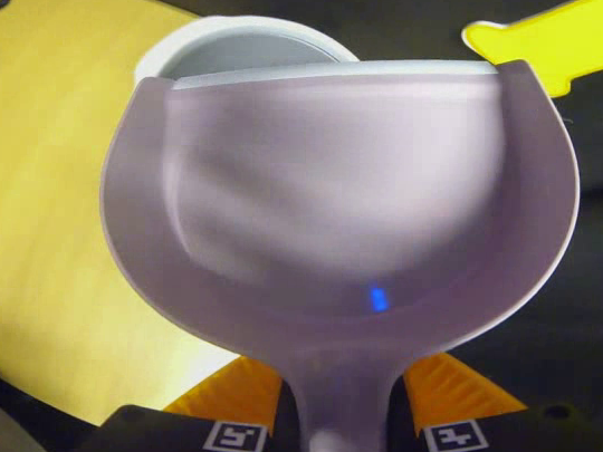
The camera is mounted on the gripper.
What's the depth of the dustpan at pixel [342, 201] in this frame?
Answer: 6.8 inches
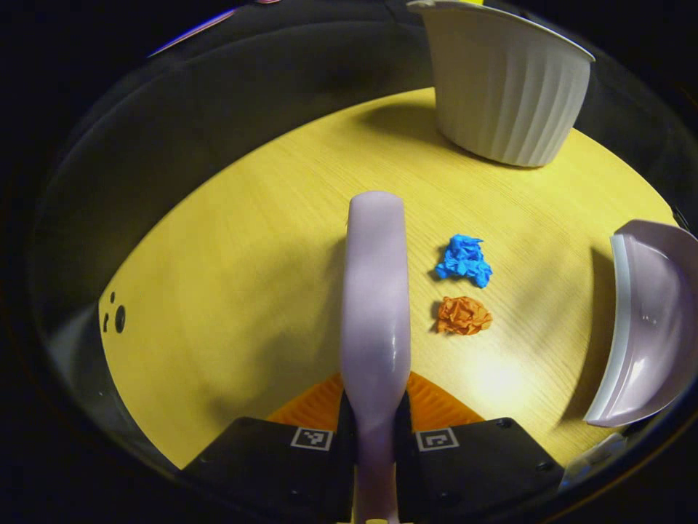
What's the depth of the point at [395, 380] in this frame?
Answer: 3.8 inches
